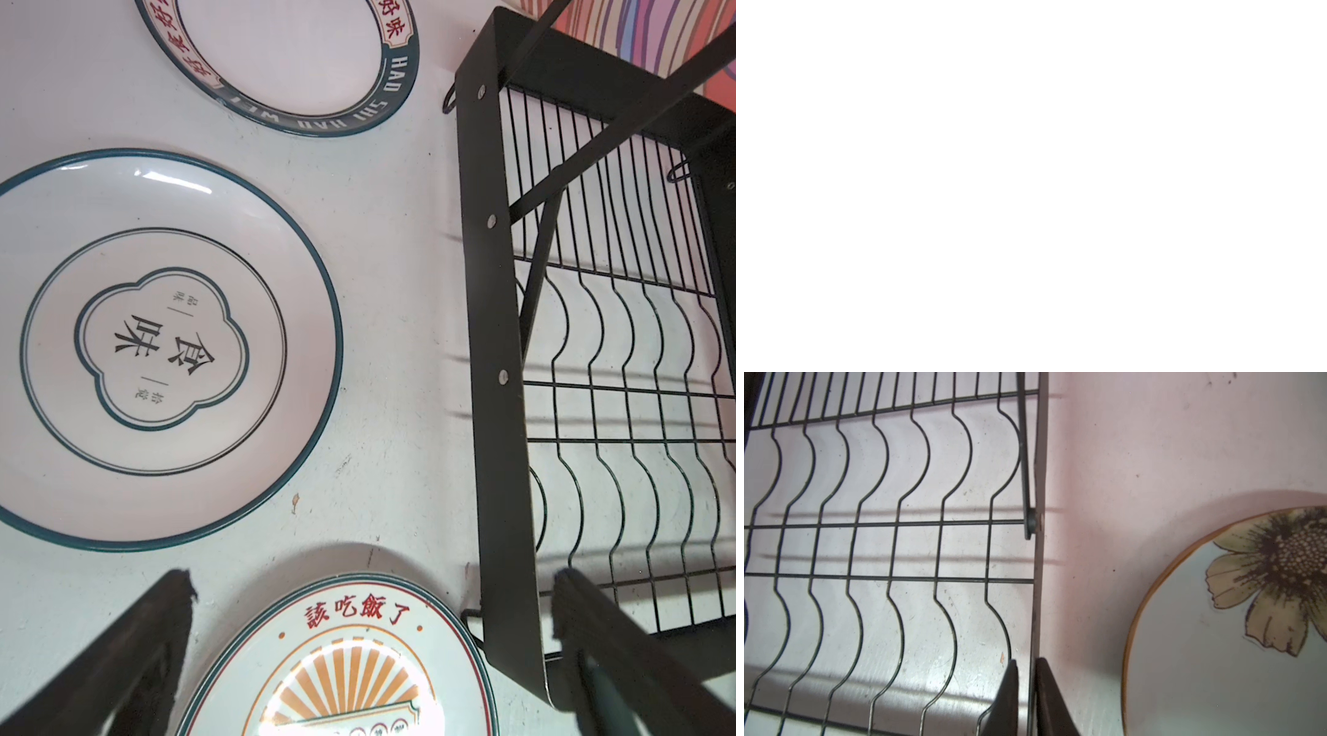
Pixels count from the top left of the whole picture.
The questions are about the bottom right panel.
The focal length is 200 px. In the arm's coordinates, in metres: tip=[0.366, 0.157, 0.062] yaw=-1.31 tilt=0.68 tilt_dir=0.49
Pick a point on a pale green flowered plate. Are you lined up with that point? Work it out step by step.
Pale green flowered plate: pixel (1217, 639)
Where the gripper would land if lowered vertically: (1033, 646)
Gap right in the image ≈ 0.109 m
Gap up in the image ≈ 0.007 m
Image right, in the arm's axes = (cos(yaw), sin(yaw)) = (cos(-1.31), sin(-1.31)) = (0.258, -0.966)
Image up, in the arm's axes = (-sin(yaw), cos(yaw)) = (0.966, 0.258)
Move = gap right × image right + gap up × image up = 0.109 × (0.258, -0.966) + 0.007 × (0.966, 0.258) = (0.035, -0.103) m
Target = tip + move = (0.366, 0.157) + (0.035, -0.103) = (0.401, 0.054) m
Length of the move = √(0.035² + (-0.103)²) = 0.109 m
Lined up (within 0.02 m)? 0.109 ≥ 0.02, so no
